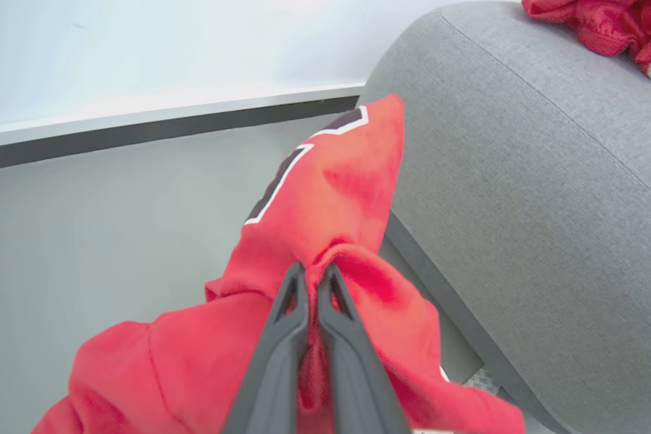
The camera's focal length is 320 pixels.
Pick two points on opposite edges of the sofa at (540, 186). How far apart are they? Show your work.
Actual size ~ 49.0 cm
Opposite edges: (540, 24), (540, 422)
Size in the image = 422 - 24 = 398 px
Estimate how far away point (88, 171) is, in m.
0.514
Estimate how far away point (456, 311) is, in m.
0.455
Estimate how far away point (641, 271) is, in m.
0.263
